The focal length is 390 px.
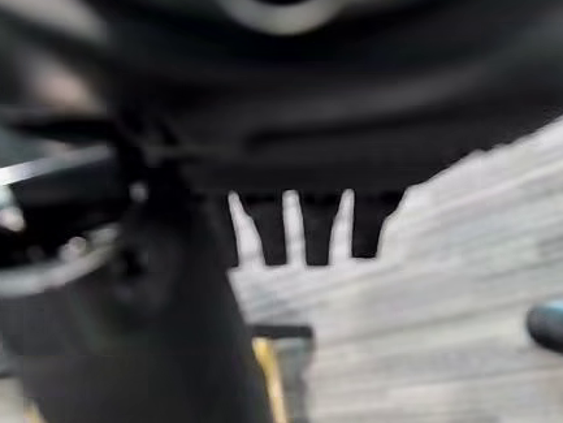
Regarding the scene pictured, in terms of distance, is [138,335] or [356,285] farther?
[356,285]

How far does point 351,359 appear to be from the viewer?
651mm

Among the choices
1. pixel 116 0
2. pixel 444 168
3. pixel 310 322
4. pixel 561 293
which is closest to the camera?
pixel 116 0

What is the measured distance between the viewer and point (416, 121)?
0.167 ft

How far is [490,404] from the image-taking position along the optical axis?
51.5cm

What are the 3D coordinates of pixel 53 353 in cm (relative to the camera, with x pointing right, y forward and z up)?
(-3.1, 5.4, -1.9)

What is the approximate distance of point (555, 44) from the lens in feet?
0.15

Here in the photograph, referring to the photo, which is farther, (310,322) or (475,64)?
(310,322)

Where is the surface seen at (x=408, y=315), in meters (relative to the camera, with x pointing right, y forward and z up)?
(0.207, 0.604, -0.168)

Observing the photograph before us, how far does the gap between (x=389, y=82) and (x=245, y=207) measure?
62 mm

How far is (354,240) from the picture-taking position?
124 mm

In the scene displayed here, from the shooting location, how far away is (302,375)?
71.7cm

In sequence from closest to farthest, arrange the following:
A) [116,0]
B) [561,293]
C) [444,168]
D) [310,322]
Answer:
1. [116,0]
2. [444,168]
3. [561,293]
4. [310,322]

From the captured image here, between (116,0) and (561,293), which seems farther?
(561,293)

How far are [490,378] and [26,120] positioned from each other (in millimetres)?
629

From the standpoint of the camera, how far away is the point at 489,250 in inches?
21.87

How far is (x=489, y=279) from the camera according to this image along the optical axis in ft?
1.79

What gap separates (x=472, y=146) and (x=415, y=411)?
63.7cm

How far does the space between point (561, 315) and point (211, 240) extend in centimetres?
57.9

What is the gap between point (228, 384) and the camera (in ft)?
0.21

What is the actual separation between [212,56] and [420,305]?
0.62 metres

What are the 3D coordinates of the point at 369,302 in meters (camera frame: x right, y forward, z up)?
(0.152, 0.647, -0.155)

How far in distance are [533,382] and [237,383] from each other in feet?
1.94
